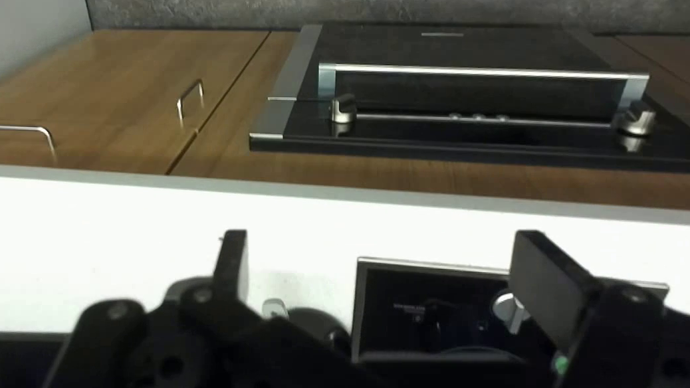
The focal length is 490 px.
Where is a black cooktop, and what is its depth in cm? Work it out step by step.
Location: (507, 97)
Edges: (276, 83), (659, 102)
Size in pixels = √((659 − 276)² + (102 − 83)²) = 383 px
Real size ≈ 55.0 cm
Distance = focal length × real size ÷ size in pixels = 490 × 55.0 ÷ 383 = 70.4 cm
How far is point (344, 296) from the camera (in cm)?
56.1
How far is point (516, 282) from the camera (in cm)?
15.5
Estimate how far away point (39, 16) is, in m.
1.193
